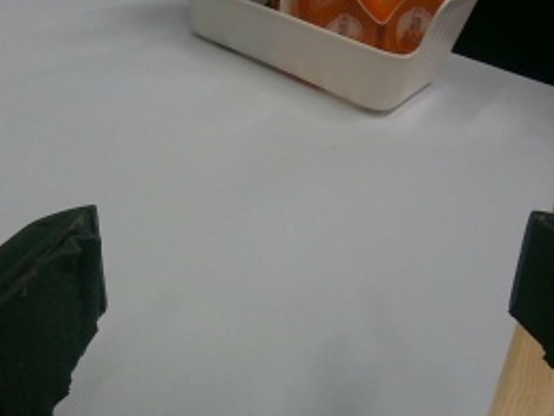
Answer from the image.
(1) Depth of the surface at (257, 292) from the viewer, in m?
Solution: I'd estimate 0.217 m.
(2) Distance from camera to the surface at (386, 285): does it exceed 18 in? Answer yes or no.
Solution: no
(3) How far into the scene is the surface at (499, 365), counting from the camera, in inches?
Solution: About 8.2 in from the camera.
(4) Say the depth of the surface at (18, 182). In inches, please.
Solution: Somewhere near 9.7 in.
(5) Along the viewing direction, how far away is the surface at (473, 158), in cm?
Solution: Somewhere near 35.1 cm.
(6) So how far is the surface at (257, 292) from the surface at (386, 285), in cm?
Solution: It's about 6.6 cm.
